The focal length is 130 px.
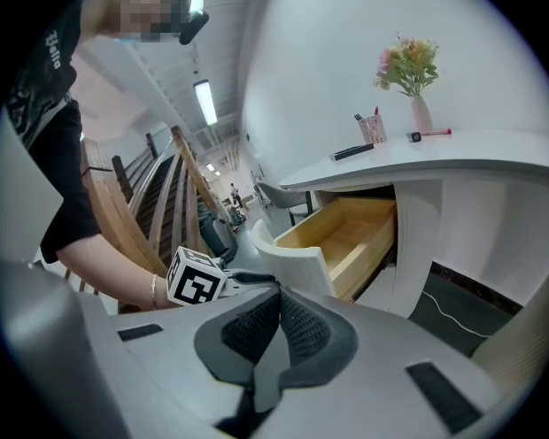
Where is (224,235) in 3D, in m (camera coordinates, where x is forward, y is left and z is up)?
(1.977, 0.763, -0.249)

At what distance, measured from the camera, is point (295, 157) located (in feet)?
4.886

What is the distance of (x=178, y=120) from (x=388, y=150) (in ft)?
10.377

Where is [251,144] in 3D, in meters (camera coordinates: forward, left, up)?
(2.925, 0.546, 1.773)

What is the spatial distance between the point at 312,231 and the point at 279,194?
609 mm

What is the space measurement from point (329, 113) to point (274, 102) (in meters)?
0.863

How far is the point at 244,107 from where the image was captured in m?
2.091

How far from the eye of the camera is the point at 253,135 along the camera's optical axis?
2.492 meters

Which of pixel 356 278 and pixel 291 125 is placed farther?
pixel 291 125

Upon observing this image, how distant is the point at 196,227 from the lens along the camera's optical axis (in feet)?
5.003

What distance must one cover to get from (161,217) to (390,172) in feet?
3.640

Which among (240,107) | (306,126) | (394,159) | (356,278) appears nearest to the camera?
(394,159)

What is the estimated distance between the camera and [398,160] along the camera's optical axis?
0.384 ft

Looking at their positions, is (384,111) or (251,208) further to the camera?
(251,208)

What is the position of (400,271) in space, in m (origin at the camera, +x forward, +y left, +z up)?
(0.262, -0.337, -0.140)

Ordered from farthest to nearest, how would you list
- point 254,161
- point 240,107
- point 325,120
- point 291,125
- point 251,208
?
point 251,208 > point 254,161 > point 240,107 > point 291,125 > point 325,120

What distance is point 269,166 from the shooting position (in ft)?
8.407

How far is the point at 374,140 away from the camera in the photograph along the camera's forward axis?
0.368m

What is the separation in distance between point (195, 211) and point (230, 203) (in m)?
2.546

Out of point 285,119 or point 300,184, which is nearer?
point 300,184

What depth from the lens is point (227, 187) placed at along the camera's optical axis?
165.25 inches

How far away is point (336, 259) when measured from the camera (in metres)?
0.341

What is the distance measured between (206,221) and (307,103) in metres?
1.774
